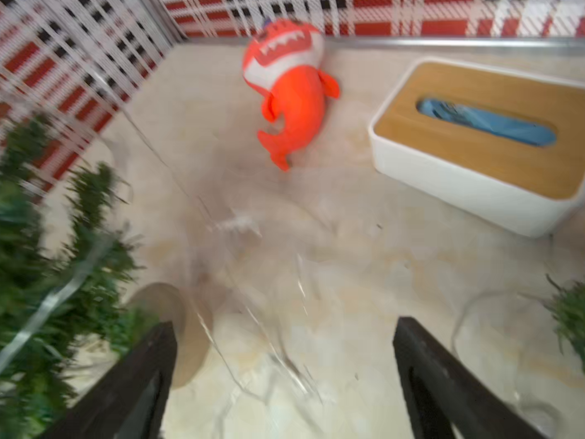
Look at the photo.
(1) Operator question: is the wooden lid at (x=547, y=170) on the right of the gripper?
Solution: yep
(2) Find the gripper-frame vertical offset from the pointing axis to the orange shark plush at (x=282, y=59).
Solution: 2.4 in up
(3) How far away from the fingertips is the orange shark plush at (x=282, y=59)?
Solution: 14.0 in
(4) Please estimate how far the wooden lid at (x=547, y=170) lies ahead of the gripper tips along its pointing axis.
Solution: 5.8 in
